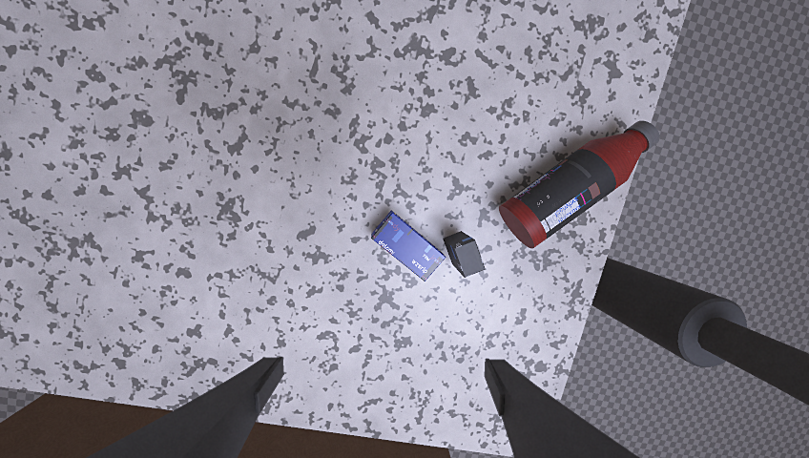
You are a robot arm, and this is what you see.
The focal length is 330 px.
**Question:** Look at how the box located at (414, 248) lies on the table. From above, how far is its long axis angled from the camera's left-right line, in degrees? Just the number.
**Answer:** 40

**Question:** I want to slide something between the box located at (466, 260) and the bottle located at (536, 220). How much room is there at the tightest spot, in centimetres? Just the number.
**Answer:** 5

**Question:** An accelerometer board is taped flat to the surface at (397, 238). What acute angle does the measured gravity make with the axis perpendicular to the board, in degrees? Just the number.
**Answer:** 0

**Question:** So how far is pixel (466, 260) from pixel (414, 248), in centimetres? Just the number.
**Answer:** 5

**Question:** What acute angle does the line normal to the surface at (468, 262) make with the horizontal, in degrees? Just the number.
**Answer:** 90

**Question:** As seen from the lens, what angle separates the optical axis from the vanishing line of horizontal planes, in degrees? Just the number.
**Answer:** 80

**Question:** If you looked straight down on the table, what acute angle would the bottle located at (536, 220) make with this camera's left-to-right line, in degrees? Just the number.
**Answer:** 36

